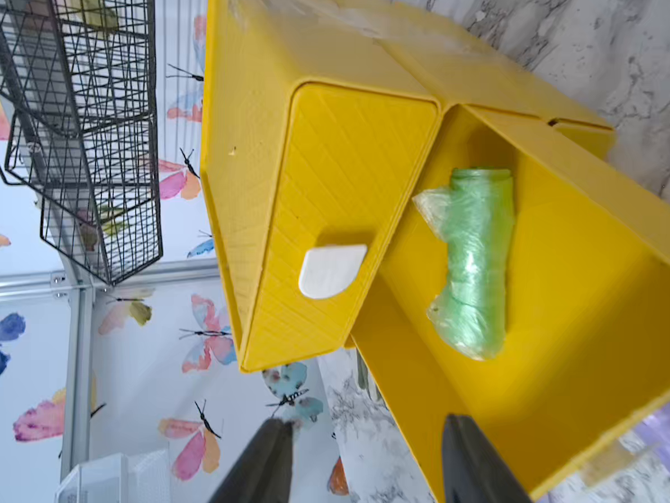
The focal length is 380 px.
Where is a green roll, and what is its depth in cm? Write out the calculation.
Position in the image: (468, 211)
Edges: (462, 169), (470, 357)
Size in the image = sqrt((470 - 462)**2 + (357 - 169)**2) = 188 px
Real size ~ 10.3 cm
Depth = focal length * real size / size in the image = 380 * 10.3 / 188 = 20.8 cm
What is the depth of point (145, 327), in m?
0.71
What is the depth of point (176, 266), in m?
0.77
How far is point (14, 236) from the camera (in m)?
0.58
